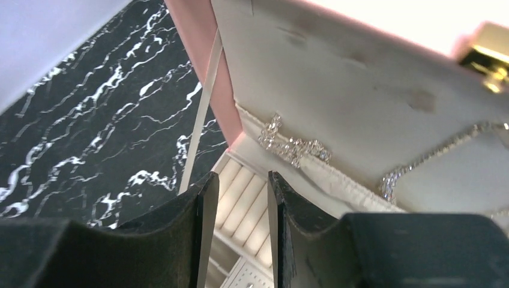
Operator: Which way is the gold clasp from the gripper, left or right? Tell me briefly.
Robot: I'm going with right.
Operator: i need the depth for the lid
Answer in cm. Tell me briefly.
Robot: That's 10.3 centimetres.
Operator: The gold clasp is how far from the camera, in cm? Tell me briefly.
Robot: It's 4.8 centimetres away.
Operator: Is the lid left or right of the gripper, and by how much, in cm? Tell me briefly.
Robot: Estimate: 5.3 centimetres right.
